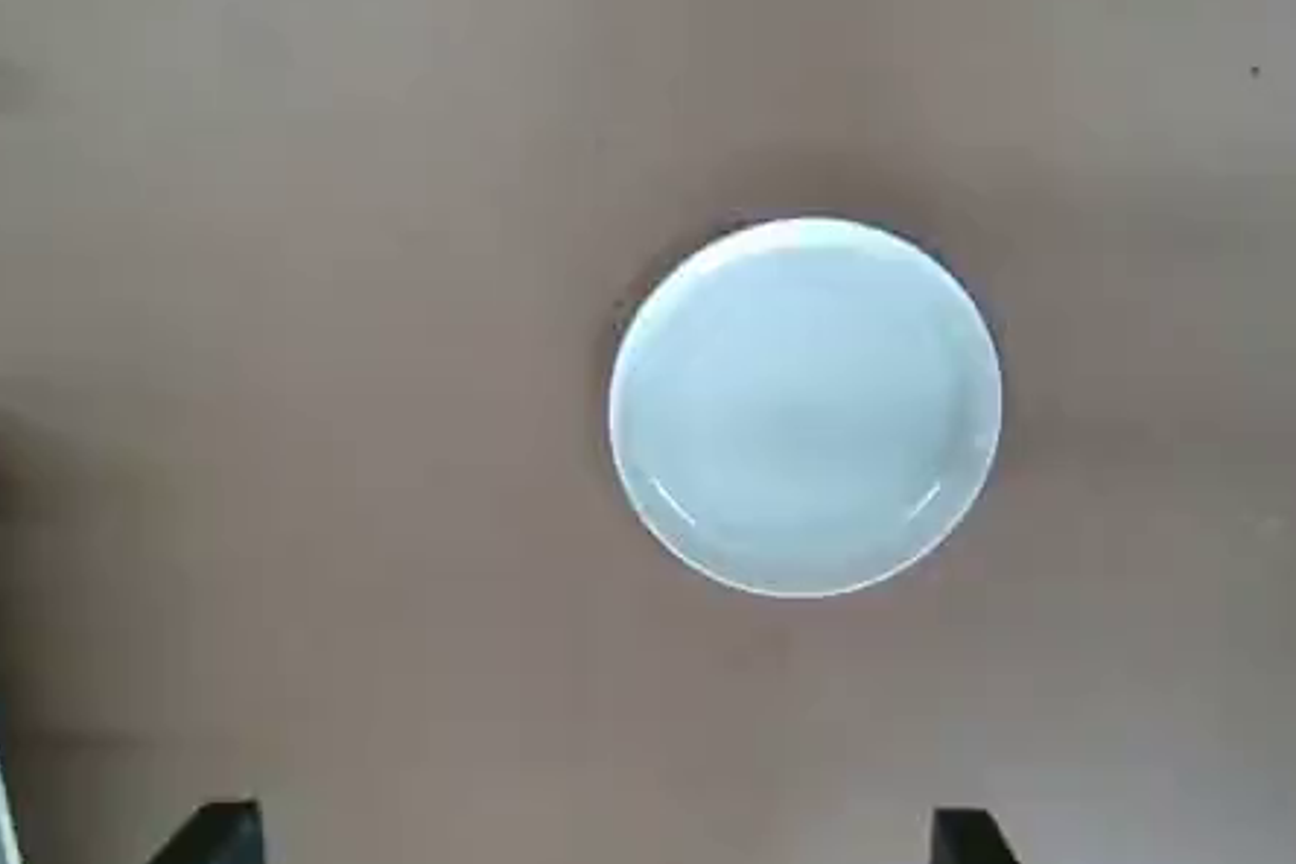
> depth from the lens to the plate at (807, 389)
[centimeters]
I'd say 54.9cm.
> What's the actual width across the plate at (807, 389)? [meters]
0.188m, roughly.
